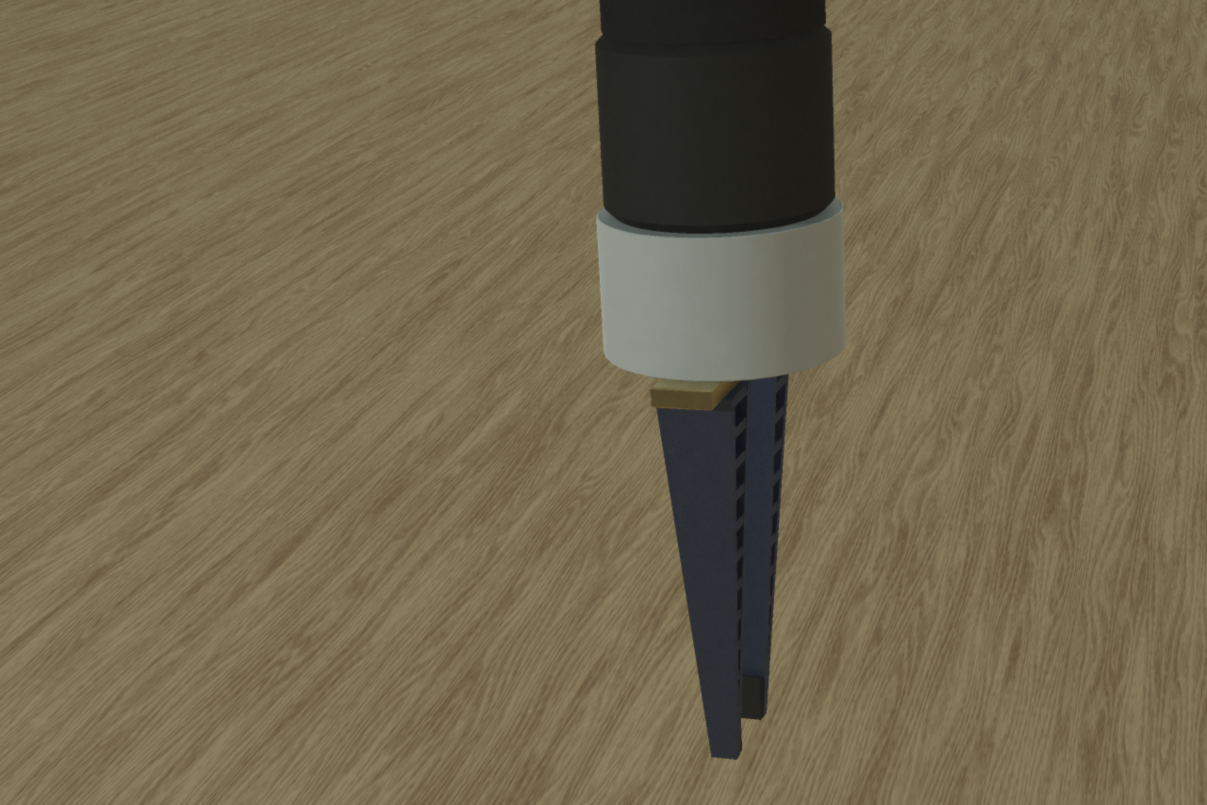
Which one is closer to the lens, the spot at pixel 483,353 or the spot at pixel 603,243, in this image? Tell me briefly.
The spot at pixel 603,243, it seems.
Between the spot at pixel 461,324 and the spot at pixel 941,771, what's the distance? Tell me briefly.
About 0.9 m.
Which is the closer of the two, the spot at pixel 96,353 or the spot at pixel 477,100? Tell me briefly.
The spot at pixel 96,353 is closest.
